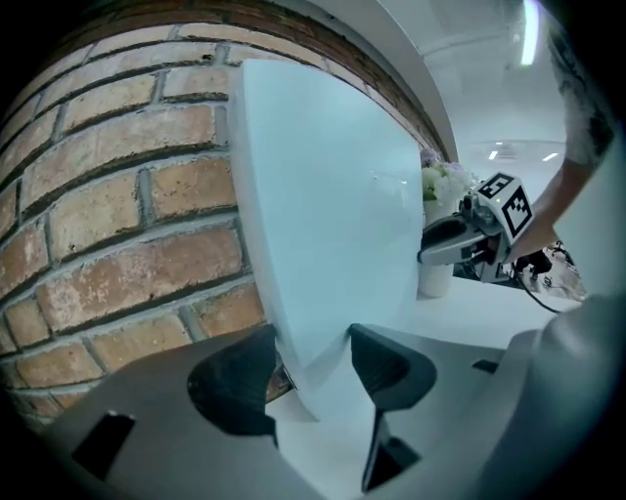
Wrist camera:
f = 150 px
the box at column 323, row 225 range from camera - 0.081 m.
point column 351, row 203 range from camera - 0.093 m.
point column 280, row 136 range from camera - 0.060 m.
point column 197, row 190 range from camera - 0.100 m.
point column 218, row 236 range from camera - 0.115 m.
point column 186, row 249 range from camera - 0.099 m.
